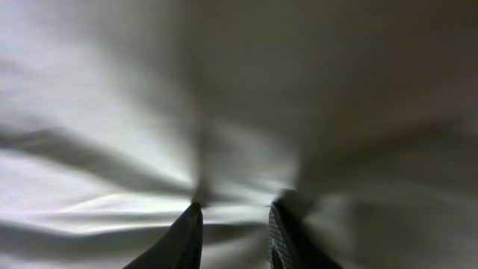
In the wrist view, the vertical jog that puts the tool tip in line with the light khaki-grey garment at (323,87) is 0.056 meters up.
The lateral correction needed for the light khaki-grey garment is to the right.
